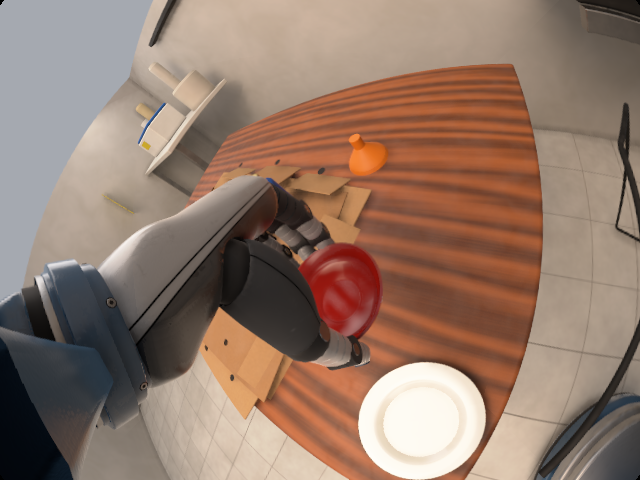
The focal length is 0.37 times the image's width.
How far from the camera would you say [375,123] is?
0.558 meters

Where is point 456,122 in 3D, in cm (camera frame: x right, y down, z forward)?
(29.2, -25.2, 41.1)

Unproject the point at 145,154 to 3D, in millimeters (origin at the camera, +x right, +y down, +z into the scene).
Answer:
(-2031, -995, 2143)

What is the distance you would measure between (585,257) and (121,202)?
146.79 inches

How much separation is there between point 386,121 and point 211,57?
1730 mm

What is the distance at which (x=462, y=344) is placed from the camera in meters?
0.261

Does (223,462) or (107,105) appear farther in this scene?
(107,105)

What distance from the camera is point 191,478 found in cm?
117.5

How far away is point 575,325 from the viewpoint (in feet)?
1.696

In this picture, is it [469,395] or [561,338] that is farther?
[561,338]

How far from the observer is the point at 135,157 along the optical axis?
6.750 ft

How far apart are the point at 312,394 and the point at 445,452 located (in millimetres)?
236

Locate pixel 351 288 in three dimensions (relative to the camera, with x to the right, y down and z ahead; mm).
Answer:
(32, 50, 240)

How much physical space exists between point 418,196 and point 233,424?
5.891ft

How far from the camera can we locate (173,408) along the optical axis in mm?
1705

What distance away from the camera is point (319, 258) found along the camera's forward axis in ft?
0.856

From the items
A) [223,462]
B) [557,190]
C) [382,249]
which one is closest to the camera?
[382,249]

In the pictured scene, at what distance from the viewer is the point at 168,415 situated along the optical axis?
5.612 ft

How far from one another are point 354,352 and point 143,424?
12.568 ft

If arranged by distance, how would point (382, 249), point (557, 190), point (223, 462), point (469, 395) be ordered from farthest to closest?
point (223, 462) → point (557, 190) → point (382, 249) → point (469, 395)

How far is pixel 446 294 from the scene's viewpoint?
30.5 centimetres

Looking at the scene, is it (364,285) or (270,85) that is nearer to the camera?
(364,285)

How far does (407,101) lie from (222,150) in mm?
1093
